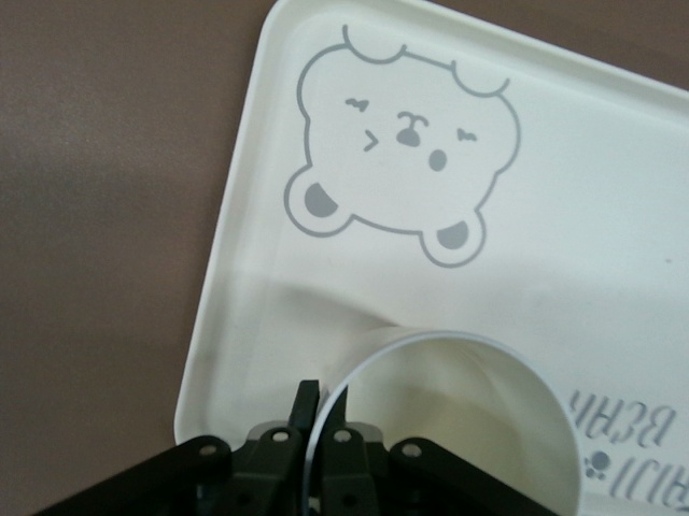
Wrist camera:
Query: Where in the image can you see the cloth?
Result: I can't tell, because I don't see any cloth.
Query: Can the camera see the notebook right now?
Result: no
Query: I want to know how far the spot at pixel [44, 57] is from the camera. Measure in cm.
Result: ~16.5 cm
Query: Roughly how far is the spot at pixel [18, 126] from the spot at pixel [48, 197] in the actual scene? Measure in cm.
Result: ~2.9 cm
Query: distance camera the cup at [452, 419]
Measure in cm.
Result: ~18.8 cm
